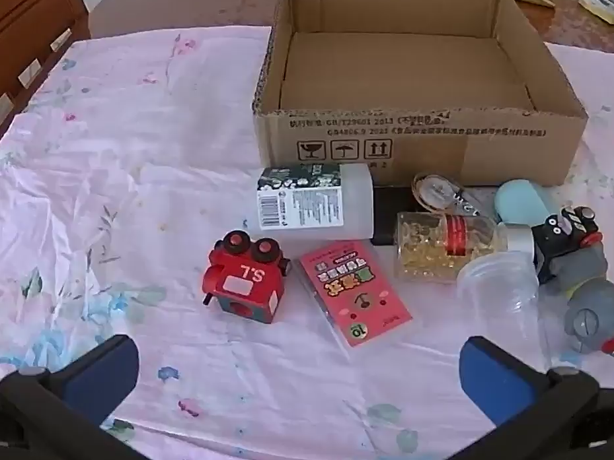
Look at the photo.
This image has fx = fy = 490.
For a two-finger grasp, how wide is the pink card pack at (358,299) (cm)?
4.8 cm
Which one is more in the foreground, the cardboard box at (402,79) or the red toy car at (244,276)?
The red toy car
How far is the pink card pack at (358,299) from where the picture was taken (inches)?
12.2 in
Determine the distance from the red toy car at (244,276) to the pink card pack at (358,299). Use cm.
7.3 cm
